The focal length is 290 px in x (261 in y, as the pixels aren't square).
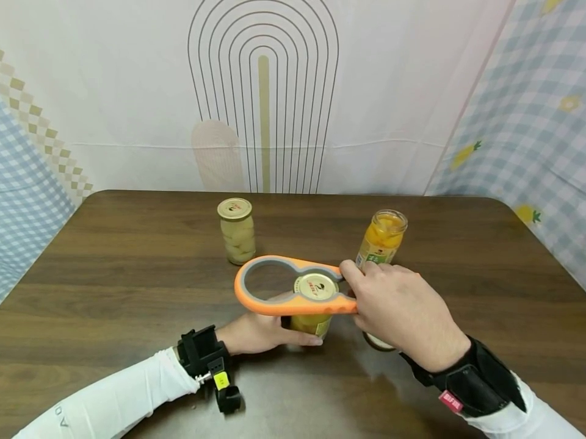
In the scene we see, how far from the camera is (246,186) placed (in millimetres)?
693

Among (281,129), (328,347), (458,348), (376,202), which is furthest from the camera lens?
(376,202)

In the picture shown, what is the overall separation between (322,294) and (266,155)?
1.248 feet

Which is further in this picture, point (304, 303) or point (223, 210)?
point (223, 210)

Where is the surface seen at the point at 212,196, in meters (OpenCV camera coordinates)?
(-0.196, -0.063, 0.698)

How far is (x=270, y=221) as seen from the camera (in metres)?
0.646

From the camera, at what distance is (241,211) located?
455mm

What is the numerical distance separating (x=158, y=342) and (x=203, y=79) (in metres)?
0.474

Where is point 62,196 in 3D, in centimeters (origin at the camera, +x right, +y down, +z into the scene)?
(-48.6, -5.5, 58.1)

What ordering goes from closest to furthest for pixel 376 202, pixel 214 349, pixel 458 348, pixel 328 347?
pixel 458 348, pixel 214 349, pixel 328 347, pixel 376 202

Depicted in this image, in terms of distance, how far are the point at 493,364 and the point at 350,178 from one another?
1.629ft

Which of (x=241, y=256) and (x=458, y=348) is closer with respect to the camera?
(x=458, y=348)

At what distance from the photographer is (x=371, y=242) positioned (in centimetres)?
48.2

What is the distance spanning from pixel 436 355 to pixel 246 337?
216 millimetres

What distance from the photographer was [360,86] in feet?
1.725

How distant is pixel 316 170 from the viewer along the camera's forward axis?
2.172 ft

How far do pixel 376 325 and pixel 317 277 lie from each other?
8.8 cm

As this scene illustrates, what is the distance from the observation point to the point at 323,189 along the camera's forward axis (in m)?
0.712

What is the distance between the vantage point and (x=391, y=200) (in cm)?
72.7

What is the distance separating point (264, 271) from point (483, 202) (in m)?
0.560

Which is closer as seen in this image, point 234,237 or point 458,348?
point 458,348

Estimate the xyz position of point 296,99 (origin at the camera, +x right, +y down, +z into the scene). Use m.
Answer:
(0.005, -0.240, 0.529)

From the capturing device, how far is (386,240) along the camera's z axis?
47.1 centimetres
